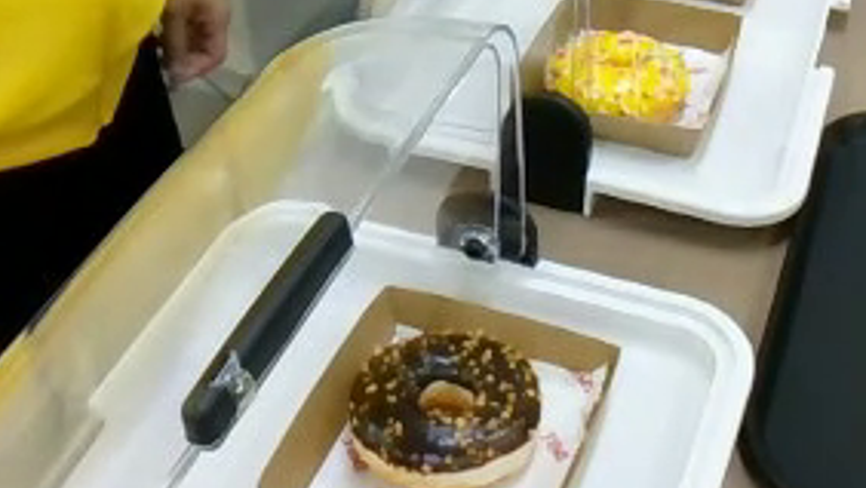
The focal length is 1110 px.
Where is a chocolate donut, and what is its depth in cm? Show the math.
Position in the image: (440, 403)
Edge pixels: (351, 412), (538, 412)
Size in the image = 538 − 351 = 187 px
Physical size ≈ 8.9 cm
Distance = focal length × physical size / size in the image = 1110 × 8.9 / 187 = 52.8 cm
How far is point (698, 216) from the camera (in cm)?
63.8
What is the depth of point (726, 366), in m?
0.55
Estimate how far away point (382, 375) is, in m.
0.54
